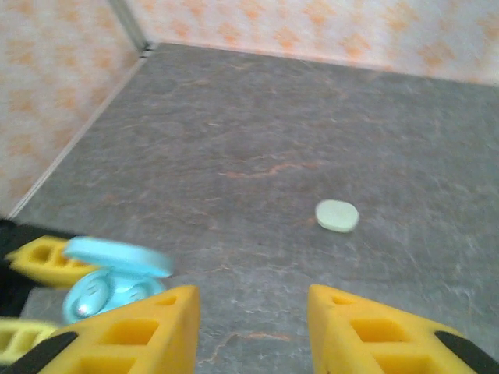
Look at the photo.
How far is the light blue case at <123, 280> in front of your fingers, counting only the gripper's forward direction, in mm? 70 millimeters.
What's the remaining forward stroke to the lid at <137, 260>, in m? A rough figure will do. 0.06 meters.
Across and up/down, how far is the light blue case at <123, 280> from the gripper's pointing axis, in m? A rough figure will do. Left 0.08 meters, down 0.06 meters.
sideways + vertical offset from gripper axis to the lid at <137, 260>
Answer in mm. Left 60 millimeters, down 32 millimeters.
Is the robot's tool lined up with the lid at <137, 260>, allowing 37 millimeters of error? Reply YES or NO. NO.
